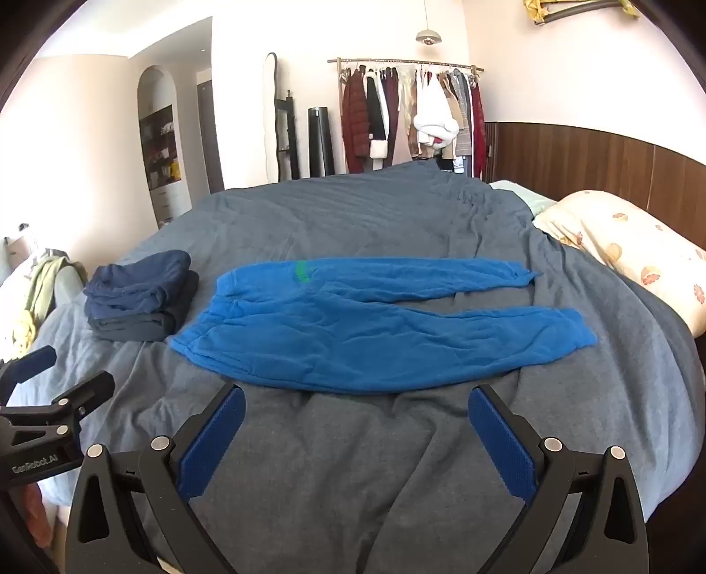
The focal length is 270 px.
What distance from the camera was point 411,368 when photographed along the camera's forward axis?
304 millimetres

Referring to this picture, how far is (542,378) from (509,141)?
1566mm

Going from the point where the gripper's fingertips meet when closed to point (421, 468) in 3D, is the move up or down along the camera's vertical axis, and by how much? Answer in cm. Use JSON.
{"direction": "down", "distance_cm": 10.7}

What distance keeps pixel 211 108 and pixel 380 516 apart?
13.889 ft

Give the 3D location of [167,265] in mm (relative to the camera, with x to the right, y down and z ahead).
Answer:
(-374, -75, 445)

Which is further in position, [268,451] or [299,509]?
[268,451]

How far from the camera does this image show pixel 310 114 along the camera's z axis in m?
1.58

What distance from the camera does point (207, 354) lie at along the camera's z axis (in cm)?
32.1

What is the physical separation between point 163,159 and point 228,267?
369.9cm

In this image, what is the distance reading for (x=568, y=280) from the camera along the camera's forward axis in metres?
0.45

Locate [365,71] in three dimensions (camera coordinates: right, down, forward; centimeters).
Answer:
(5.7, -143.6, 124.3)

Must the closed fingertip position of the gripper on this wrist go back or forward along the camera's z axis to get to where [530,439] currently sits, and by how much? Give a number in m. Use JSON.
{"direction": "back", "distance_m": 0.065}

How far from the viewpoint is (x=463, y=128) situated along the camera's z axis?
133.4cm

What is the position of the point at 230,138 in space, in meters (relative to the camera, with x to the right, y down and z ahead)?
(-0.996, -1.310, 1.731)

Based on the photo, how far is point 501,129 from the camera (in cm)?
125.6

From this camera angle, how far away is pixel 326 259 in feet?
1.85

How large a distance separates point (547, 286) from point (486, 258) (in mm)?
160

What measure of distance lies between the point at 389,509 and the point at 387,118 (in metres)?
1.75

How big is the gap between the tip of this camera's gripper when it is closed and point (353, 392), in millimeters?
169

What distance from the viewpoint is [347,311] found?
15.13 inches

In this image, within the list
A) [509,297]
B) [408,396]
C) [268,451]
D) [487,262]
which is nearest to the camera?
[268,451]

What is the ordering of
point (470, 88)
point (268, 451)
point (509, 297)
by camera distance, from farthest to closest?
point (470, 88), point (509, 297), point (268, 451)

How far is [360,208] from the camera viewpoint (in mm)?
911

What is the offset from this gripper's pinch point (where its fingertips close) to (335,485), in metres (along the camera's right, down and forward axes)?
(-0.018, 0.118, 0.066)

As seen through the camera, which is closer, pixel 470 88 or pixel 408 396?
pixel 408 396

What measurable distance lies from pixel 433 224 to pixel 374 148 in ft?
3.18
